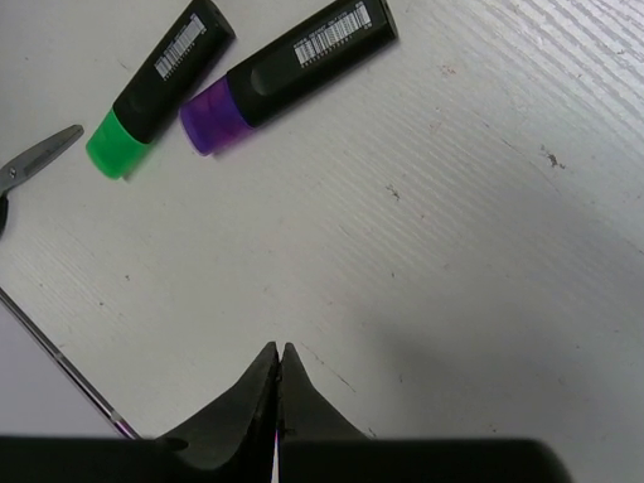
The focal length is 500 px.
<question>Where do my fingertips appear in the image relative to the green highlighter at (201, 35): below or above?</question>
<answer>below</answer>
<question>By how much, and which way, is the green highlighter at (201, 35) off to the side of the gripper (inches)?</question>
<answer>1.6 left</answer>
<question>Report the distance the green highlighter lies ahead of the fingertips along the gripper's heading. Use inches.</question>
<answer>6.0</answer>
